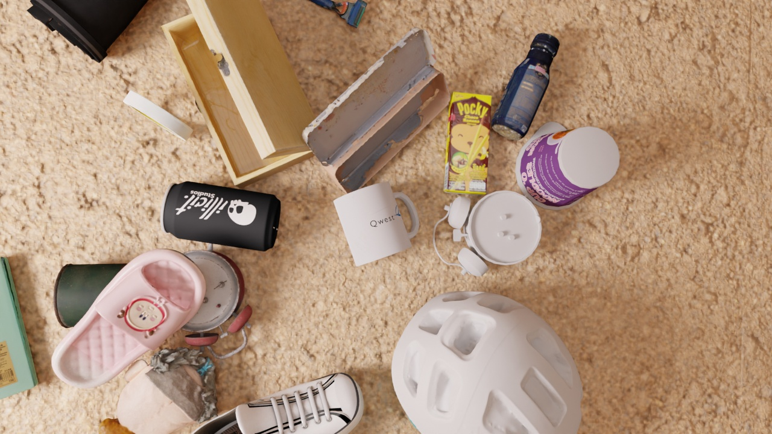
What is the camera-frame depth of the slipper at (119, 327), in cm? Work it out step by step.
Edge pixels: (66, 383), (190, 260)
Real size across the view ≈ 21.7 cm
Size in pixels = √((190 − 66)² + (383 − 260)²) = 175 px
Focal length ≈ 550 px
Depth = focal length × real size ÷ size in pixels = 550 × 21.7 ÷ 175 = 68.2 cm
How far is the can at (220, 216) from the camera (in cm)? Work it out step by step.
Edge pixels: (162, 206), (278, 224)
Real size across the view ≈ 16.2 cm
Size in pixels = √((278 − 162)² + (224 − 206)²) = 117 px
Depth = focal length × real size ÷ size in pixels = 550 × 16.2 ÷ 117 = 76.2 cm
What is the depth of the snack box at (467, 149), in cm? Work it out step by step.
Edge pixels: (470, 93), (464, 193)
Real size across the view ≈ 15.0 cm
Size in pixels = √((470 − 464)² + (193 − 93)²) = 100 px
Depth = focal length × real size ÷ size in pixels = 550 × 15.0 ÷ 100 = 82.5 cm
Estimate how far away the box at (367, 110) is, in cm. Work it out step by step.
Edge pixels: (318, 160), (433, 49)
Real size across the view ≈ 21.9 cm
Size in pixels = √((433 − 318)² + (160 − 49)²) = 160 px
Depth = focal length × real size ÷ size in pixels = 550 × 21.9 ÷ 160 = 75.3 cm
